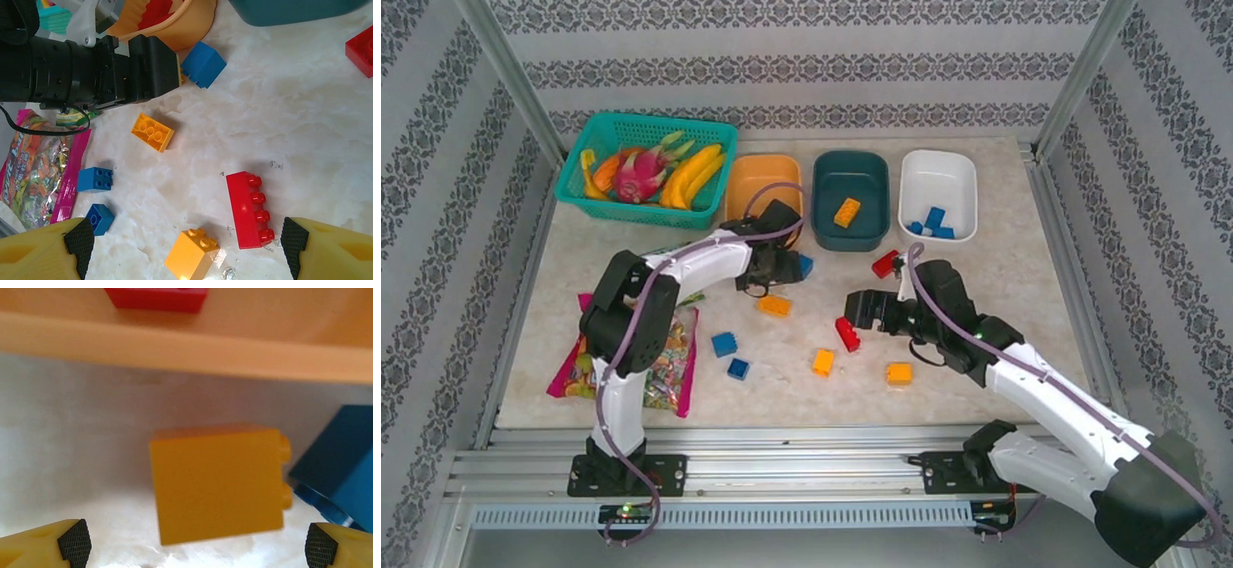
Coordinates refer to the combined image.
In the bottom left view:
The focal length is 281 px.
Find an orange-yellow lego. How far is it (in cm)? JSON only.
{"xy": [218, 484], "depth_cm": 8.2}
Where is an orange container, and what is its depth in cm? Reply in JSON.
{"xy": [186, 346], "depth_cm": 4.4}
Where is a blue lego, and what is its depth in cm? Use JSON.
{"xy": [371, 466], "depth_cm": 8.8}
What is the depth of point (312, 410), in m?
0.116
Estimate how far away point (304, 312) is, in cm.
10.7
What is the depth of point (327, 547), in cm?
8.1
